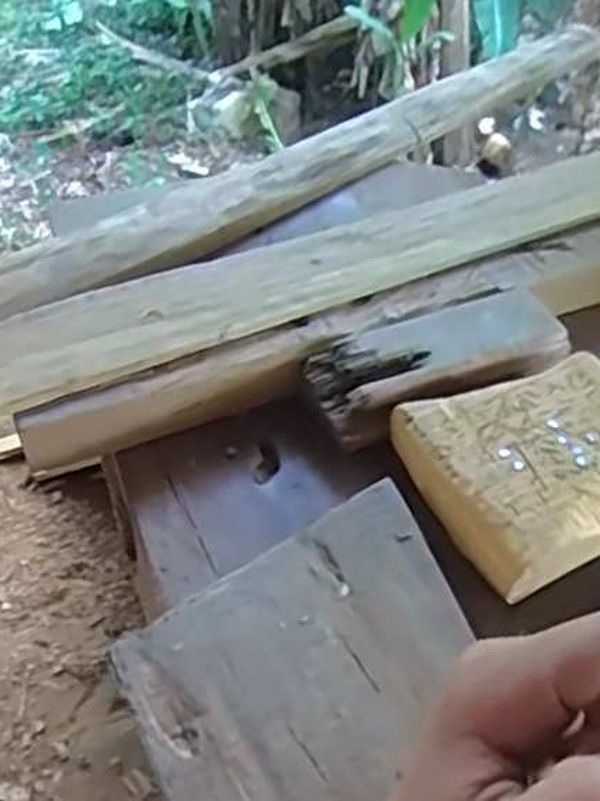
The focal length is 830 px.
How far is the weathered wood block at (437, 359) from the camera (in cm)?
50.4
